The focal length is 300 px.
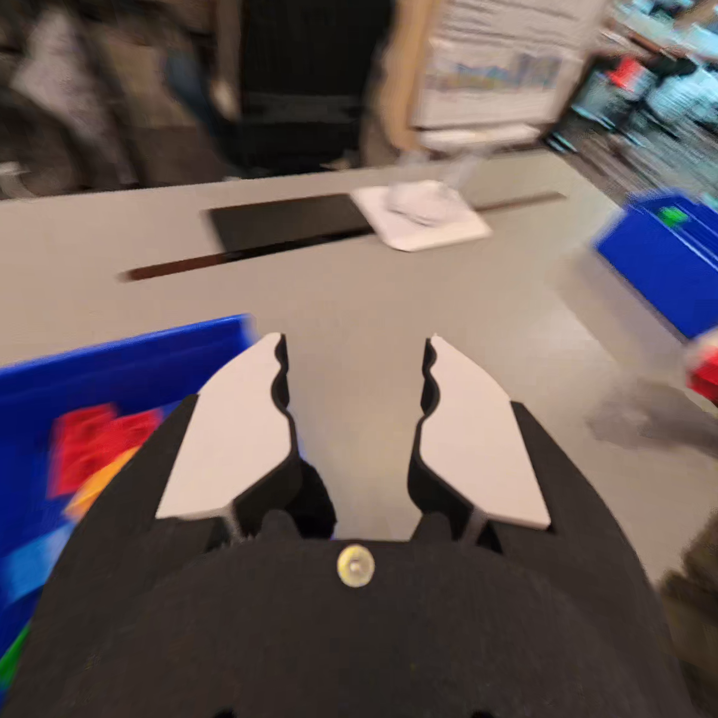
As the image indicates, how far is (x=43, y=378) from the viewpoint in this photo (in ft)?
0.715

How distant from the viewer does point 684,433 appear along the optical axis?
0.435 metres

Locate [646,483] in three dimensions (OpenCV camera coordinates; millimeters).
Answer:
(364, 158, 382)

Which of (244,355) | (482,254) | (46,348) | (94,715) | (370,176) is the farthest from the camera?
(370,176)

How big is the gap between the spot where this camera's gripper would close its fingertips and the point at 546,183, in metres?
0.864

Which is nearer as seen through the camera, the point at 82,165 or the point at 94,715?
the point at 94,715

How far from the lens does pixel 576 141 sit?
2970 millimetres

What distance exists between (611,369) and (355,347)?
1.340ft

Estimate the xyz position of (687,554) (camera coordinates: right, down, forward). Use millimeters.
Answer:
(422, 251, 387)

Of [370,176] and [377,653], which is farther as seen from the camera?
[370,176]

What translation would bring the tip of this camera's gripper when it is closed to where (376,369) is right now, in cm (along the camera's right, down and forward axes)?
(2.3, 2.3, 23.9)

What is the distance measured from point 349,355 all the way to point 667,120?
5.632 m

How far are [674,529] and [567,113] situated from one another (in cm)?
370.7

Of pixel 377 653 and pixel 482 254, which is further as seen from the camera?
pixel 482 254

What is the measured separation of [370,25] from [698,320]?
1121mm

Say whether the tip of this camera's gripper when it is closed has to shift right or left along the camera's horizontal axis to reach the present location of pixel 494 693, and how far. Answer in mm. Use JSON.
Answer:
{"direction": "right", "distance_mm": 18}

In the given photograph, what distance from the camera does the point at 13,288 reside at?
0.335 meters

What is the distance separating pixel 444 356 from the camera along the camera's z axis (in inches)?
4.34

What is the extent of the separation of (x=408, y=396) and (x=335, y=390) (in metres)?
0.092

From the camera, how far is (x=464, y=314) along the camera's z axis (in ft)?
1.519

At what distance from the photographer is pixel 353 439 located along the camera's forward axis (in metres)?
0.333

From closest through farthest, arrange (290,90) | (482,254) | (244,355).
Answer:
(244,355), (482,254), (290,90)

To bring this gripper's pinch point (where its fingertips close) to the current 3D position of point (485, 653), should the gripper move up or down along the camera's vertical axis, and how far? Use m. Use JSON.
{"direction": "down", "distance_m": 0.050}

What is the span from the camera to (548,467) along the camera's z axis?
2.80 inches

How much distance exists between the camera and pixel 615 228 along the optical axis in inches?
23.39

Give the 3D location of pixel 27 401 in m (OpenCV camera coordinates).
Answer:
(-0.248, 0.032, 0.226)

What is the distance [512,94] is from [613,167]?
357.3 cm
